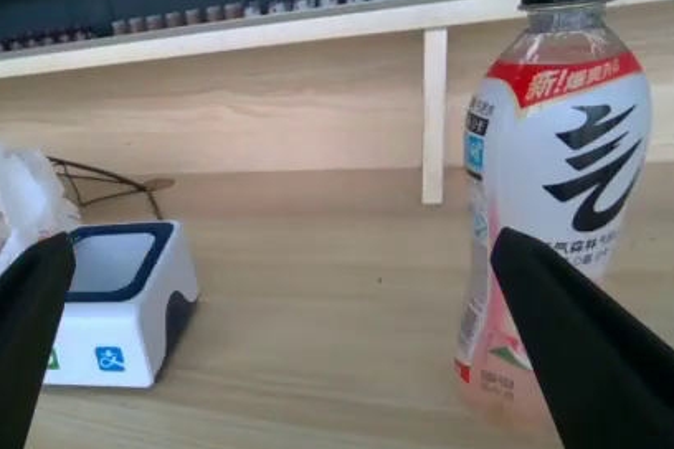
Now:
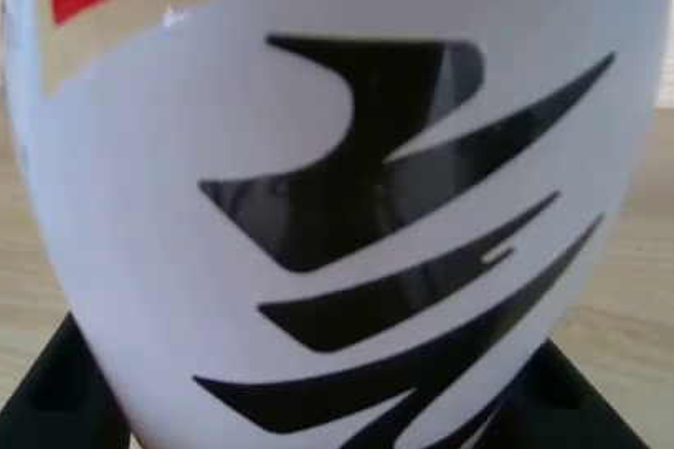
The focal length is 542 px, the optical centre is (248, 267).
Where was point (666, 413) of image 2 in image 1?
out of view
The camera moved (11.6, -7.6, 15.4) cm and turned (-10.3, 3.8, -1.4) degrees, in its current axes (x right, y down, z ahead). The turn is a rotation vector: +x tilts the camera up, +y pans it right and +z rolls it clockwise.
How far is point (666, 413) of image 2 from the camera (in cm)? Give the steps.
Same point in image 1: out of view, so can't triangulate
Estimated depth ≈ 18.1 cm
